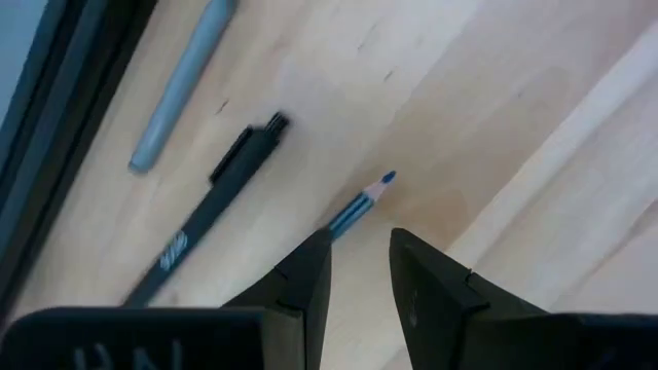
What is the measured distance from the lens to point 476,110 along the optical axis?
11.6 centimetres

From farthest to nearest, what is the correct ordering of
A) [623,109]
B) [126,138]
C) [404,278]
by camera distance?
[126,138] > [623,109] > [404,278]

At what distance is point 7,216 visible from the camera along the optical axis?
0.14 m

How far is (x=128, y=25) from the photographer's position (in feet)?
0.40

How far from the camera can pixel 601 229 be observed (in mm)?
118

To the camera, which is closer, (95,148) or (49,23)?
(49,23)

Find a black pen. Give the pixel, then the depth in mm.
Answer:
[211, 206], 135 mm

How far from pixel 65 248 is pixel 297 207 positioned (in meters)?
0.12

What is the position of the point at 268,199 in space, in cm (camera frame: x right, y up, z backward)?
(-2.6, -0.5, -13.6)

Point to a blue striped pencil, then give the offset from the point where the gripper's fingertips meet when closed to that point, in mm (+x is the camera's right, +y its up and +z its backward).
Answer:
(362, 201), offset (2, 14, -18)

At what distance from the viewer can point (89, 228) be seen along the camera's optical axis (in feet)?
0.50

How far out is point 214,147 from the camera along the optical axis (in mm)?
134

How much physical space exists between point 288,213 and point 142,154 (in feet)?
0.21

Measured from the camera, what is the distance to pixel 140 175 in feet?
0.47

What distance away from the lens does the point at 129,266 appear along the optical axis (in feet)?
0.51

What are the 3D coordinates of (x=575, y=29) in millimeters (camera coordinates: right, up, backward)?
(78, 51, -106)

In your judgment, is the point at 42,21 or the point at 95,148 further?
the point at 95,148

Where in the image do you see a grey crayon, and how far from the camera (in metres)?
[185,83], 0.126 metres

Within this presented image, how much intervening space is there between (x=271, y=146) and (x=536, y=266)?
4.32 inches

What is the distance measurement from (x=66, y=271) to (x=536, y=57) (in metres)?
0.22
